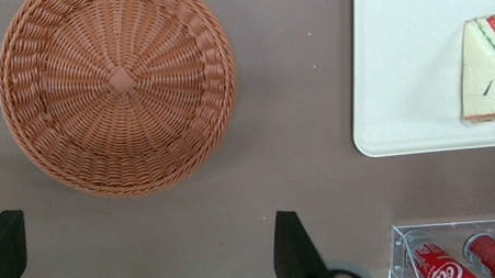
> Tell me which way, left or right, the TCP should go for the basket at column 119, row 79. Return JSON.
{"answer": "left"}
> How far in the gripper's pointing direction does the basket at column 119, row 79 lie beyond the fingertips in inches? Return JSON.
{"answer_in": 16.0}
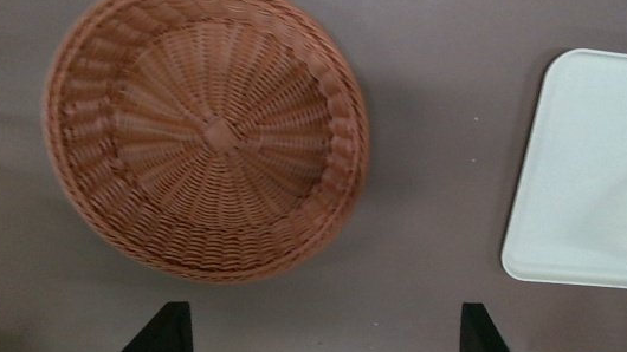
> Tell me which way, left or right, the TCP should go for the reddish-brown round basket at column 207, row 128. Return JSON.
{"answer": "left"}
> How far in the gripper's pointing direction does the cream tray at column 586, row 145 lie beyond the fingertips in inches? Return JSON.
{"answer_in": 13.0}
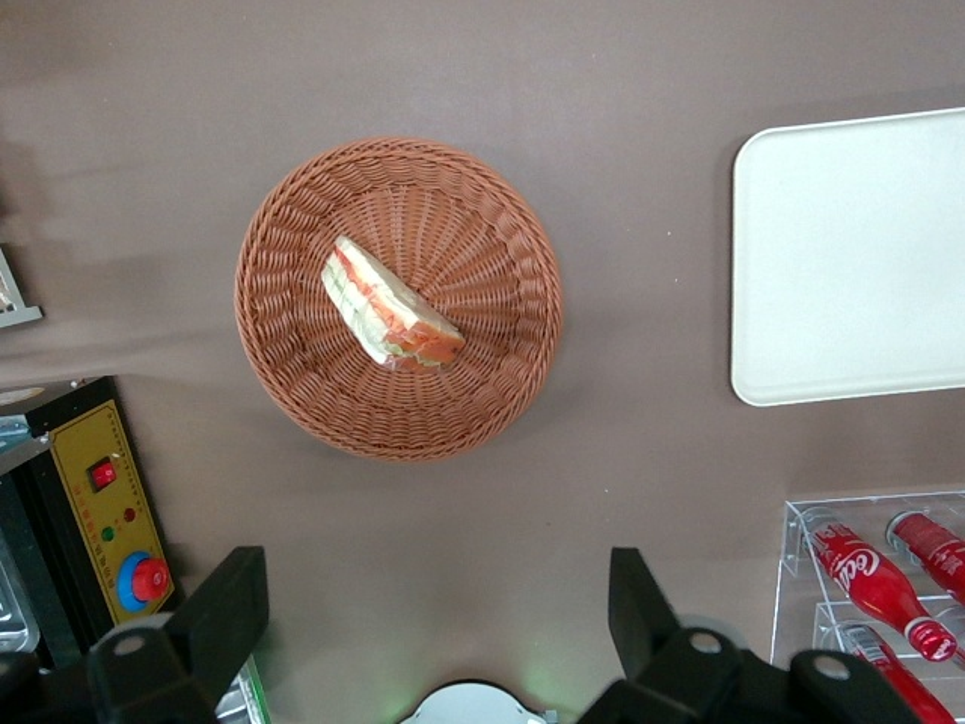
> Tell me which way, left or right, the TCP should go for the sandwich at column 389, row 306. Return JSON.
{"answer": "left"}
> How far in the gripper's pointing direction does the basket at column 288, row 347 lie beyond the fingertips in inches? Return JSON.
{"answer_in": 16.0}
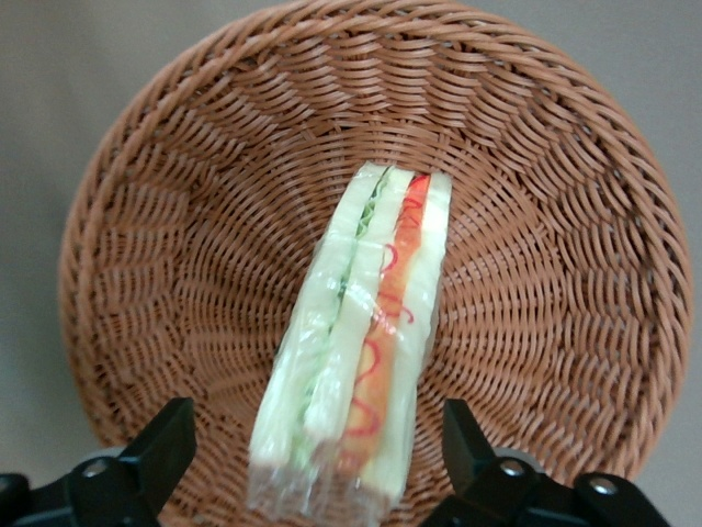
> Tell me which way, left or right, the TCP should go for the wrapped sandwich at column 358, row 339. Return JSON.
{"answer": "right"}
